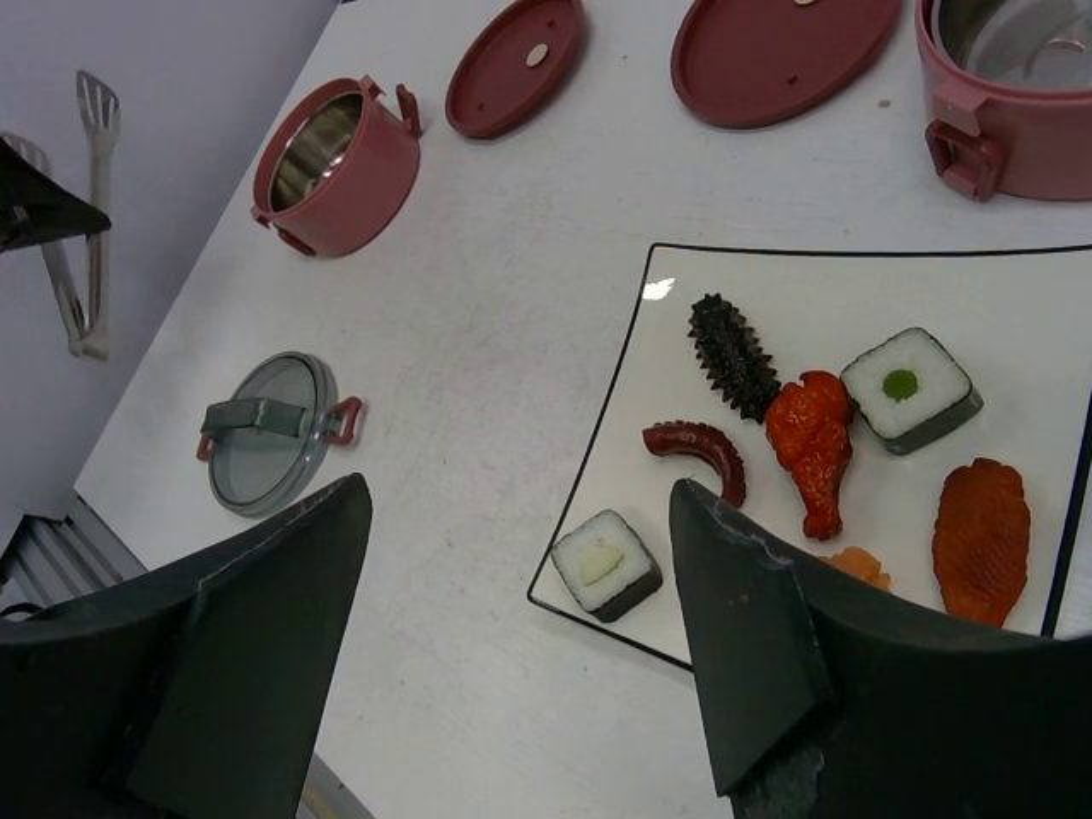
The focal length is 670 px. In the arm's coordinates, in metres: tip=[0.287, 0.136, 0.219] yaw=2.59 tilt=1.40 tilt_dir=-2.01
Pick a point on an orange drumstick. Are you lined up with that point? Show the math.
Orange drumstick: at (811, 444)
Where the gripper would land, going straight down: (767, 634)
Offset right in the picture: about 0.038 m
Offset up in the picture: about 0.072 m
Picture right, in the arm's axes = (cos(yaw), sin(yaw)) = (cos(2.59), sin(2.59)) = (-0.852, 0.524)
Picture up, in the arm's axes = (-sin(yaw), cos(yaw)) = (-0.524, -0.852)
Move = offset right * picture right + offset up * picture up = 0.038 * (-0.852, 0.524) + 0.072 * (-0.524, -0.852) = (-0.070, -0.041) m
Target = tip + move = (0.287, 0.136) + (-0.070, -0.041) = (0.217, 0.095) m
Distance to move = sqrt((-0.070)^2 + (-0.041)^2) = 0.081 m
Lined up (within 0.02 m)? 0.081 >= 0.02, so no
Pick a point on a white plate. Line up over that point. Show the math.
White plate: at (683, 273)
Where the gripper would land, going straight down: (767, 634)
Offset right in the picture: about -0.018 m
Offset up in the picture: about 0.209 m
Picture right, in the arm's axes = (cos(yaw), sin(yaw)) = (cos(2.59), sin(2.59)) = (-0.852, 0.524)
Picture up, in the arm's axes = (-sin(yaw), cos(yaw)) = (-0.524, -0.852)
Move = offset right * picture right + offset up * picture up = -0.018 * (-0.852, 0.524) + 0.209 * (-0.524, -0.852) = (-0.094, -0.187) m
Target = tip + move = (0.287, 0.136) + (-0.094, -0.187) = (0.193, -0.051) m
Distance to move = sqrt((-0.094)^2 + (-0.187)^2) = 0.209 m
Lined up before the move (within 0.02 m)? 0.209 >= 0.02, so no
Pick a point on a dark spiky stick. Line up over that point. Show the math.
Dark spiky stick: at (729, 354)
Where the gripper would land, going straight down: (767, 634)
Offset right in the picture: about 0.007 m, after correcting for the viewing angle (in raw pixels, the point is left of the landing spot)
Offset up in the picture: about 0.132 m
Picture right, in the arm's axes = (cos(yaw), sin(yaw)) = (cos(2.59), sin(2.59)) = (-0.852, 0.524)
Picture up, in the arm's axes = (-sin(yaw), cos(yaw)) = (-0.524, -0.852)
Move = offset right * picture right + offset up * picture up = 0.007 * (-0.852, 0.524) + 0.132 * (-0.524, -0.852) = (-0.075, -0.109) m
Target = tip + move = (0.287, 0.136) + (-0.075, -0.109) = (0.212, 0.027) m
Distance to move = sqrt((-0.075)^2 + (-0.109)^2) = 0.132 m
Lined up before the move (within 0.02 m)? 0.132 >= 0.02, so no
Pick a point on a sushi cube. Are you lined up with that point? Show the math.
Sushi cube: at (606, 562)
Where the gripper would land, going straight down: (767, 634)
Offset right in the picture: about -0.062 m
Offset up in the picture: about 0.034 m
Picture right, in the arm's axes = (cos(yaw), sin(yaw)) = (cos(2.59), sin(2.59)) = (-0.852, 0.524)
Picture up, in the arm's axes = (-sin(yaw), cos(yaw)) = (-0.524, -0.852)
Move = offset right * picture right + offset up * picture up = -0.062 * (-0.852, 0.524) + 0.034 * (-0.524, -0.852) = (0.035, -0.061) m
Target = tip + move = (0.287, 0.136) + (0.035, -0.061) = (0.322, 0.075) m
Distance to move = sqrt(0.035^2 + (-0.061)^2) = 0.070 m
Lined up (within 0.02 m)? 0.070 >= 0.02, so no
